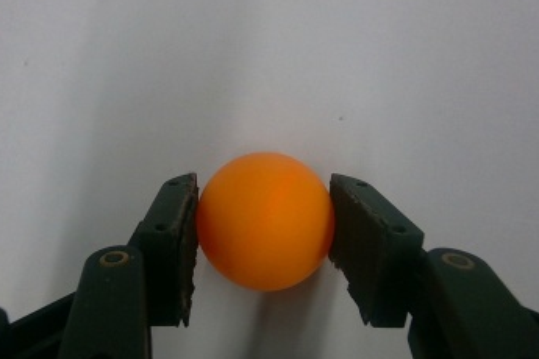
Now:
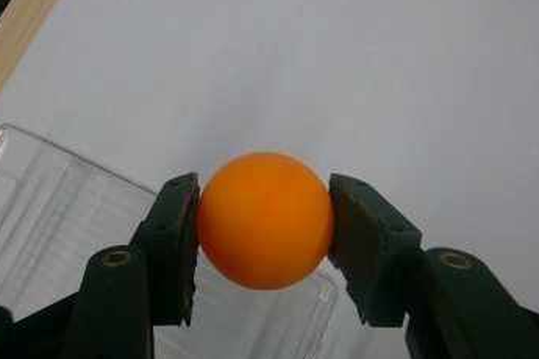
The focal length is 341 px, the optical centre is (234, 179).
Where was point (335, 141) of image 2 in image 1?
hidden
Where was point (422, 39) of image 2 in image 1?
[368, 10]
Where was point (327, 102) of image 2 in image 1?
hidden
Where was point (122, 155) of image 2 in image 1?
out of view
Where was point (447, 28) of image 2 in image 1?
out of view
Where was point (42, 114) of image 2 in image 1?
out of view
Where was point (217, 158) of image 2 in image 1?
out of view
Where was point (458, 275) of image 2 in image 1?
on the gripper
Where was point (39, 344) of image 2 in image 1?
on the gripper
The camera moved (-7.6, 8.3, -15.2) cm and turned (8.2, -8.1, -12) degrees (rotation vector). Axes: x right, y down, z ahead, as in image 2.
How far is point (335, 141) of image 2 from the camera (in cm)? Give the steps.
Match in image 1: hidden, so can't triangulate
Depth ≈ 27.1 cm
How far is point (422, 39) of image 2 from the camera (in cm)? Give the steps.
Match in image 1: (368, 10)
Lens distortion: small
Corrected for the turn = (368, 10) rotated by (-8.2, 8.1, 12) degrees = (447, 93)
Shift in y = 93 − 39 = 54 px
Pixels from centre = 93 − 179 = -86 px
Depth = (focal length × move down − pixels from centre × move ahead) / shift = (341 × 8.3 − (-86) × (-15.2)) / 54 = (2830.3 − 1307.2) / 54 = 1523.1 / 54 = 28.2 cm
